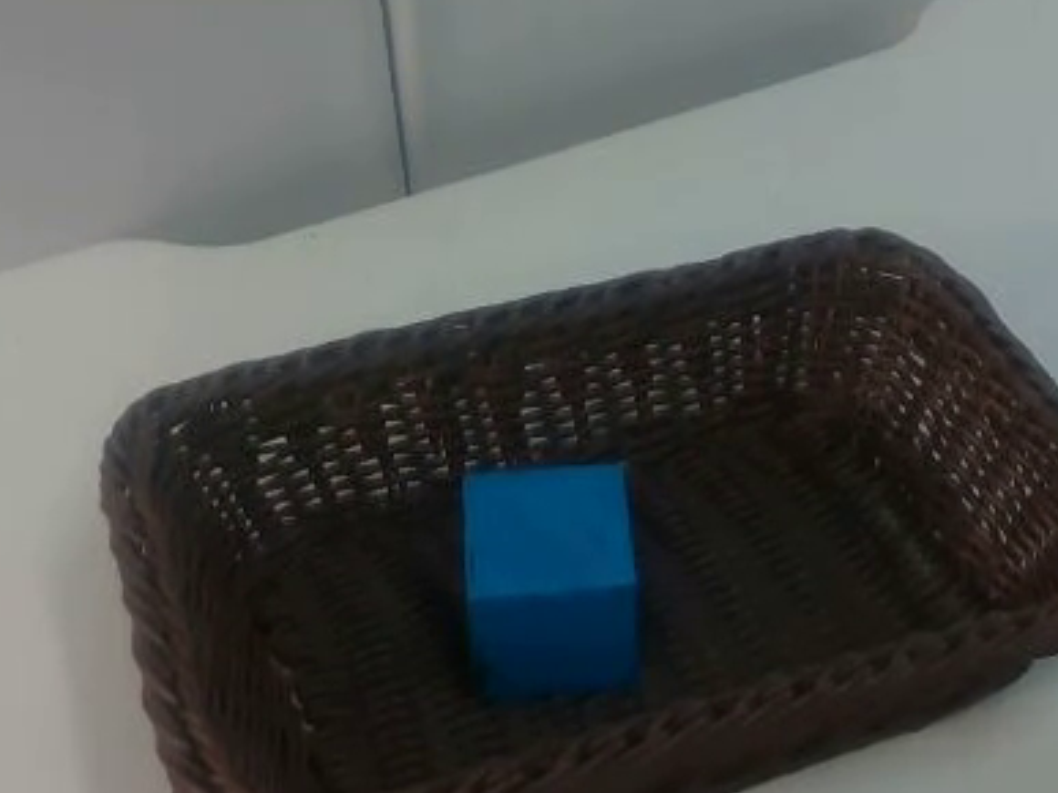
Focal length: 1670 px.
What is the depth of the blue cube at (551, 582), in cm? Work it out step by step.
True span: about 7.0 cm
Endpoints: (543, 469), (559, 696)
Apparent span = sqrt((559 - 543)^2 + (696 - 469)^2) = 228 px
Depth = focal length * true span / apparent span = 1670 * 7.0 / 228 = 51.3 cm
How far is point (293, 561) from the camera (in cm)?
55.6
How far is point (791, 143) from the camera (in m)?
0.762
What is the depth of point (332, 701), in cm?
51.6
